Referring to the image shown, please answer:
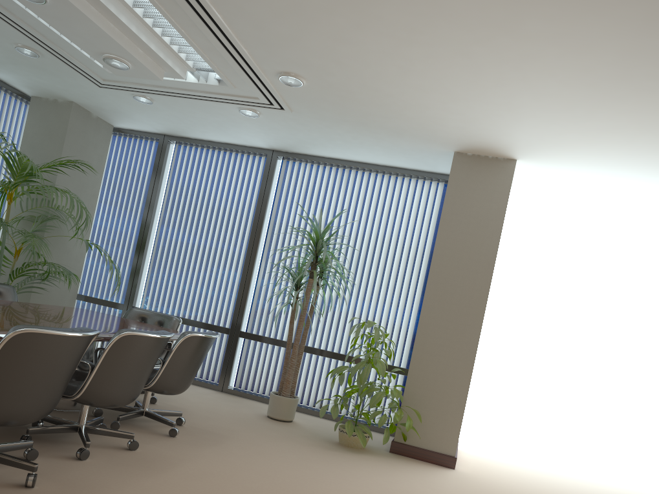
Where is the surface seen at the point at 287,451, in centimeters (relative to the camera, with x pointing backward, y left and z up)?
(-466, 35, -172)

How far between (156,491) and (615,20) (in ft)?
11.9

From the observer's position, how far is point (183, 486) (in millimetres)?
3335

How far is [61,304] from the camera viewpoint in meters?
7.20

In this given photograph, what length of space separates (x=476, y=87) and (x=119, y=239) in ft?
17.2

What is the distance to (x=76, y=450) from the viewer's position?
3602mm

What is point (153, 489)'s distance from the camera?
3.18m

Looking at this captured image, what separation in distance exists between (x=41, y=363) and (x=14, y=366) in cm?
13

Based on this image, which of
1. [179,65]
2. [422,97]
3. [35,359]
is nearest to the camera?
[35,359]

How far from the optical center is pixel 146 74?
16.3 feet

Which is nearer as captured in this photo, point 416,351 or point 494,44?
point 494,44

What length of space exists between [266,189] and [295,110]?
5.50 feet

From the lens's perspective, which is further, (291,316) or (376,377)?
(376,377)

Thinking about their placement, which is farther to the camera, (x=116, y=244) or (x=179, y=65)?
(x=116, y=244)

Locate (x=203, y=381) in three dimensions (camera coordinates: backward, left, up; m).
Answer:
(-6.93, 1.56, -1.67)

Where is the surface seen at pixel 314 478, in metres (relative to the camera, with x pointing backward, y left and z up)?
(-4.06, 0.11, -1.70)

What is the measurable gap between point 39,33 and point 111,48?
3.29ft

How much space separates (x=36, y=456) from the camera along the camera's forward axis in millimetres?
3269

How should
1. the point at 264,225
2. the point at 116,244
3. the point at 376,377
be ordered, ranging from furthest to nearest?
the point at 116,244 > the point at 264,225 > the point at 376,377

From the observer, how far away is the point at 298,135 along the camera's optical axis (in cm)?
637

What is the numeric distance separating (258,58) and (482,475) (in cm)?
421

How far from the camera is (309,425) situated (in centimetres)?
594

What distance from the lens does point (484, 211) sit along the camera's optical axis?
561 centimetres
